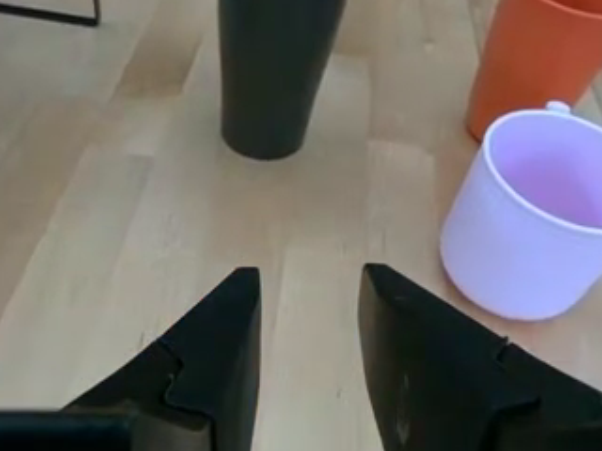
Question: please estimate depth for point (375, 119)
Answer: 461 mm

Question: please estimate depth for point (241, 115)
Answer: 390 mm

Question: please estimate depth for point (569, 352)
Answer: 354 mm

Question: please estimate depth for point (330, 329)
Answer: 337 mm

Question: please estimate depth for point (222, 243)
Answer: 362 mm

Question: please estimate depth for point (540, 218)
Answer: 293 mm

